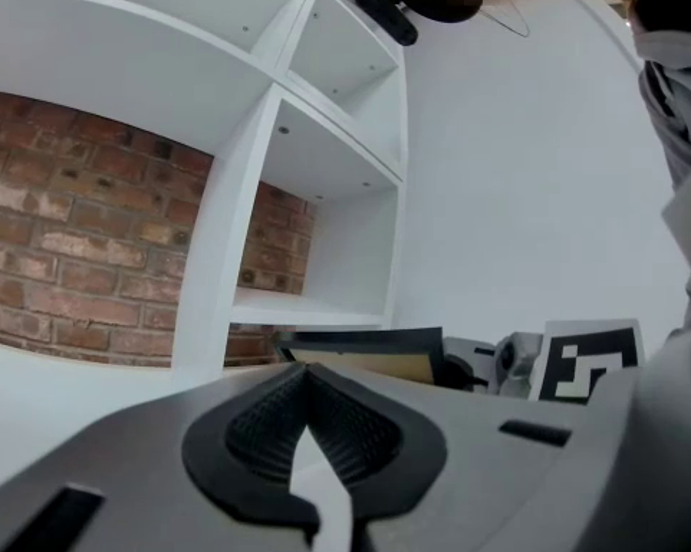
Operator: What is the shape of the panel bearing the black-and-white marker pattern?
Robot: The panel bearing the marker pattern is roughly square.
Operator: ok so the spot at pixel column 352, row 319 and the spot at pixel column 467, row 160, which one is further away from the camera in this shot
Tell me briefly.
Robot: The spot at pixel column 467, row 160 is deeper.
Operator: Identify the one closer to the camera: the spot at pixel column 254, row 143 or the spot at pixel column 438, row 256. Tell me briefly.
Robot: It's the spot at pixel column 254, row 143.
Operator: distance camera the white shelf at column 236, row 227
Measure in cm. Tell me briefly.
Robot: It's roughly 16.6 centimeters from the lens.
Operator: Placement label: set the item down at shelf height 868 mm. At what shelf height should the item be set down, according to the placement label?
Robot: The item should be set down at a shelf height of 868 mm.
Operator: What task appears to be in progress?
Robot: The gripper appears to be holding or moving a thin white object near a shelving unit.
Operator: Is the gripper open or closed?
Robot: Mostly closed, gripping a white object.
Operator: What is the Euclidean distance between the spot at pixel column 260, row 134 and the white shelf at column 236, row 227? Measure in cm. Tell me briefly.
Robot: My estimate is 9.7 centimeters.
